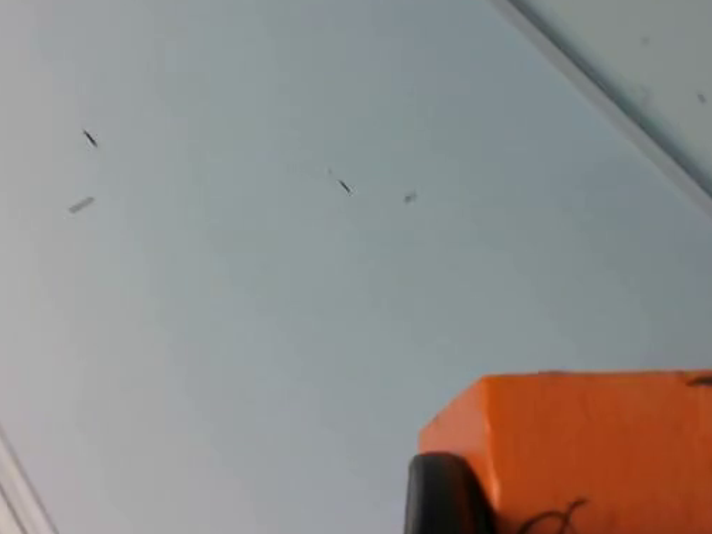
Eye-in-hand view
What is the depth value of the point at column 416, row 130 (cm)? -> 49.8 cm
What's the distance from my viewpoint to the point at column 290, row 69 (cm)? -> 51.1 cm
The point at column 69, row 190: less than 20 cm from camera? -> nope
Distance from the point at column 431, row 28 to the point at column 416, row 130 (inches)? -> 3.3 in
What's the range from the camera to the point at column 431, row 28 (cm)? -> 54.1 cm
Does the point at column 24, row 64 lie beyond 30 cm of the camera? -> yep
